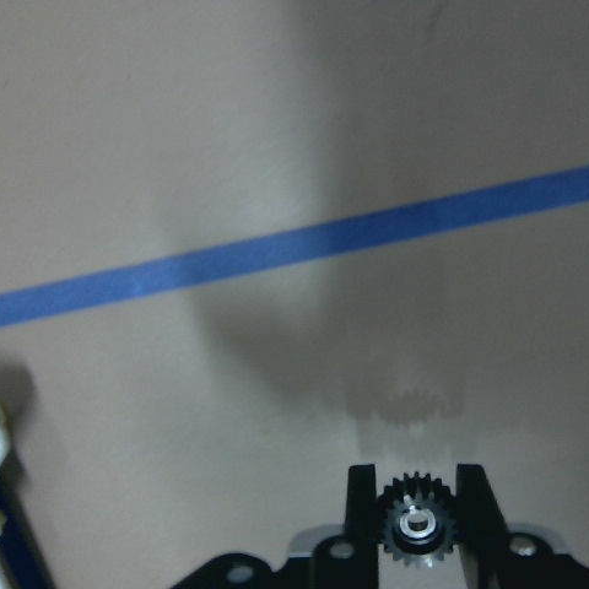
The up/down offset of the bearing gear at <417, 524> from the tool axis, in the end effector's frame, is 0.2 cm down.
